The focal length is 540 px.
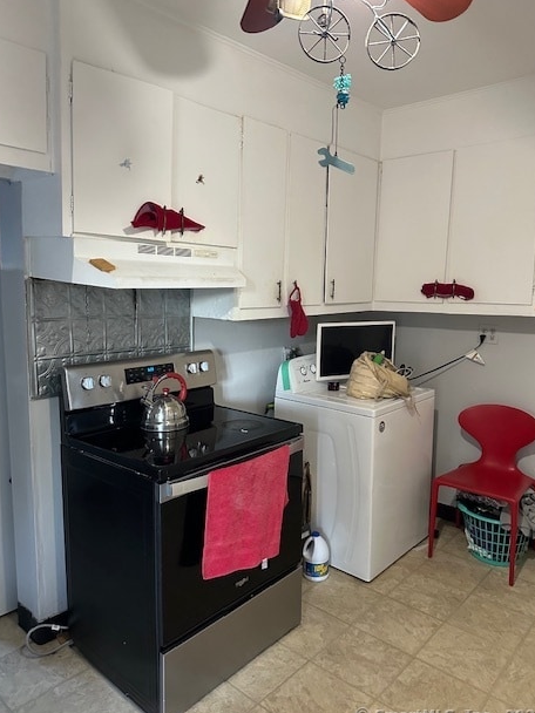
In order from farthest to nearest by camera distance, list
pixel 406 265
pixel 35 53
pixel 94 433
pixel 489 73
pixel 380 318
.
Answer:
pixel 380 318, pixel 406 265, pixel 489 73, pixel 94 433, pixel 35 53

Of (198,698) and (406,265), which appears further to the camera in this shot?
(406,265)

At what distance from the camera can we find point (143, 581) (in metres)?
1.76

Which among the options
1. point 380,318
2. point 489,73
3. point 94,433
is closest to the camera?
point 94,433

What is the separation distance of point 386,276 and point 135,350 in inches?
58.2

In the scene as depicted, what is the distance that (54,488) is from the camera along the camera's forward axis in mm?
2174

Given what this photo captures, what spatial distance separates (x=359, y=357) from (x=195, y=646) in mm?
1640

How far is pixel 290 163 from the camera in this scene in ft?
8.06

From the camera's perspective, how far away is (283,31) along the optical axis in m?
2.04

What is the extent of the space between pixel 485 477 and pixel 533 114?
5.88 ft

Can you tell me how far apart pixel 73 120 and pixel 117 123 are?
16 cm

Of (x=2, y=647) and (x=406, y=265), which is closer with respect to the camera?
(x=2, y=647)

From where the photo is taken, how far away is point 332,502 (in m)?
2.73

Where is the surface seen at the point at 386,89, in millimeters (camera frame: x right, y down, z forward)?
(584, -1307, 2641)

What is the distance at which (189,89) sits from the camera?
80.2 inches

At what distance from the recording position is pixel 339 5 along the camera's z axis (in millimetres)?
1826

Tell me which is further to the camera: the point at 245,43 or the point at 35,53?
the point at 245,43

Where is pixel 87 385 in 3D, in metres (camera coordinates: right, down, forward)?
(-0.67, 0.11, 2.02)

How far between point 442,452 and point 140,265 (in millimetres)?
2282

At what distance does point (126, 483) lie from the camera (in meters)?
1.77

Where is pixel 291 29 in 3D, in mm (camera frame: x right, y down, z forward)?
(91, -1229, 2029)

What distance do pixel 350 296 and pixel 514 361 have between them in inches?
39.0

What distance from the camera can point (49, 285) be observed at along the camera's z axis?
205 cm
